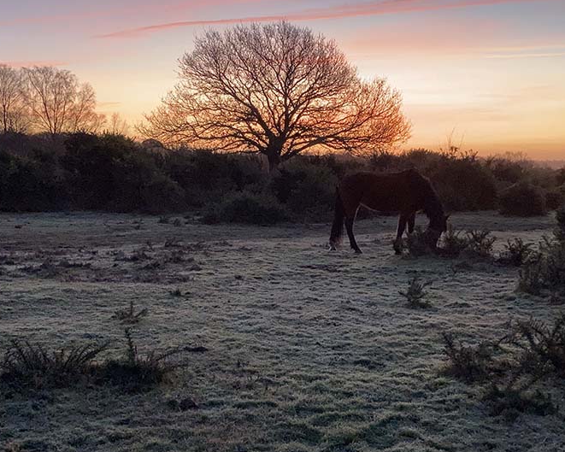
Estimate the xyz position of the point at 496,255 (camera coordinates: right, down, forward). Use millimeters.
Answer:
(3849, 525, 9702)

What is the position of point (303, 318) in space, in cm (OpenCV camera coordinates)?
(22, 98, 574)

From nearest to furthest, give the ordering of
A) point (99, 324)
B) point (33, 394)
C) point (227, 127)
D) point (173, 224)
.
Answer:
point (33, 394), point (99, 324), point (173, 224), point (227, 127)

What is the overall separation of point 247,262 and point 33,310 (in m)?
3.87

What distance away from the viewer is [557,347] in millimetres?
4051

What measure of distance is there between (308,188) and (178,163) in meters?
6.07

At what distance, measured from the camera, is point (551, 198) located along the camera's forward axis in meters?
18.0

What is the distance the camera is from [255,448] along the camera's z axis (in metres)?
3.03

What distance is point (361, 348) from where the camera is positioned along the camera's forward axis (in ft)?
15.6

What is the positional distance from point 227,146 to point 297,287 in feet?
60.4

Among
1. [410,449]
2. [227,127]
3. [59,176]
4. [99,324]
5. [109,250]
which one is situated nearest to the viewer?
[410,449]

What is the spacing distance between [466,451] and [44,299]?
16.5 ft

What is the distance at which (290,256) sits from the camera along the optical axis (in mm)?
9847

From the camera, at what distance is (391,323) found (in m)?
5.54

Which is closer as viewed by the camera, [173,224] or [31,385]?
[31,385]

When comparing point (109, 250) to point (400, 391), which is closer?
point (400, 391)

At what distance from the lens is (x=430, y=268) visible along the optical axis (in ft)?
28.0

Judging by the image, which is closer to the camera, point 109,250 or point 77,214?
point 109,250

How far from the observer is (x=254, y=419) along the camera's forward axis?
3385mm

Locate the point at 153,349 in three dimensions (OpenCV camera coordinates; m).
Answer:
(-1.07, 1.04, 4.56)

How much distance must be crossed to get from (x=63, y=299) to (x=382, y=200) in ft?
20.3

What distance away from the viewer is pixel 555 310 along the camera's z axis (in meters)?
5.90

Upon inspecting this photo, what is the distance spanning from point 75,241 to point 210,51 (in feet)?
50.5
